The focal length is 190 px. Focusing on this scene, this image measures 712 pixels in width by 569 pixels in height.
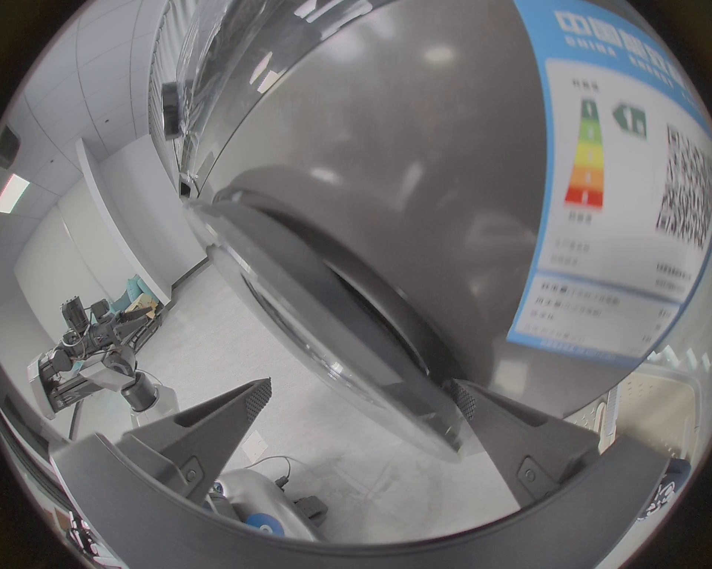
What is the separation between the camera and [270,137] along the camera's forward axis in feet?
0.203

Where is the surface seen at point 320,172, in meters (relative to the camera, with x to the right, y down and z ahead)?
(-0.013, -0.039, 0.061)

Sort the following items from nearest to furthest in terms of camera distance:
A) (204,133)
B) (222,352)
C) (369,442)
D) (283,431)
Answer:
(204,133) → (369,442) → (283,431) → (222,352)

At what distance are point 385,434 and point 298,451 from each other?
0.310m

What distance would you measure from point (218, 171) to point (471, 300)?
16.9cm

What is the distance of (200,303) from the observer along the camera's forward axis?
172.9 centimetres

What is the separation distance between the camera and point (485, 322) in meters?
0.063

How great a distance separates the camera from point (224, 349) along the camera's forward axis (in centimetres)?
105.5

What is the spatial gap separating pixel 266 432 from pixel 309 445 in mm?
203

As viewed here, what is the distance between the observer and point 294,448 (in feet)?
1.735

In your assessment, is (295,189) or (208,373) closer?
(295,189)

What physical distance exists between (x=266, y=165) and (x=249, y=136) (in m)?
0.016

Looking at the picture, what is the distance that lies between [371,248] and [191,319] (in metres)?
2.222

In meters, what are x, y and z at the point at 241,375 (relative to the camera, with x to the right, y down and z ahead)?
(-0.595, 0.475, 0.856)

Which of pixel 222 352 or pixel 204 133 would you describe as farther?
pixel 222 352

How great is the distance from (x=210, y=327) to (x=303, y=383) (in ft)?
3.651

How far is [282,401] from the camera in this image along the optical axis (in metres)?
0.692

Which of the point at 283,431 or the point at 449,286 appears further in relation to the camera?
the point at 283,431

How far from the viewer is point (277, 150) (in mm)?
65

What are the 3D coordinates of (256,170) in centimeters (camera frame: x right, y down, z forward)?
(-5.0, -5.7, 8.1)

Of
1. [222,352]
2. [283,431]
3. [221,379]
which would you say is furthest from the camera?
[222,352]

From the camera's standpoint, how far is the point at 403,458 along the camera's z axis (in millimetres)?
431

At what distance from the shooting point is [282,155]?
6.5 centimetres
